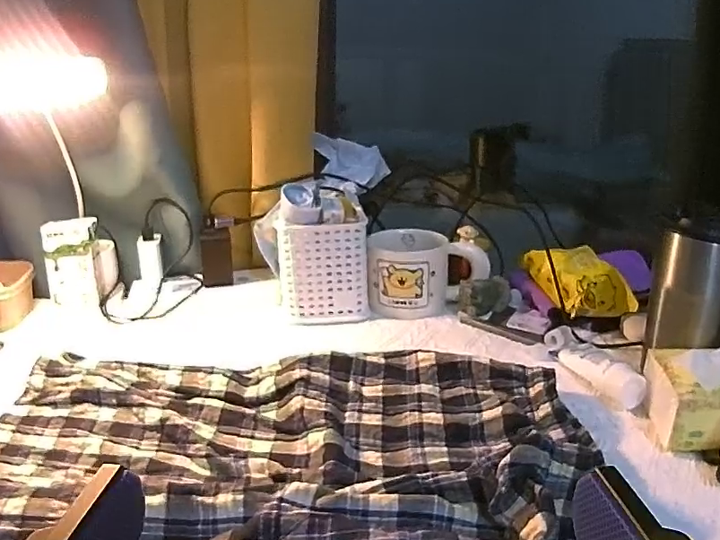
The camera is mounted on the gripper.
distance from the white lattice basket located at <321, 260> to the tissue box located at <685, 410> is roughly 15 in
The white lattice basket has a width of 4 in.
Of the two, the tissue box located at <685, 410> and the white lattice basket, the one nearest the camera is the tissue box.
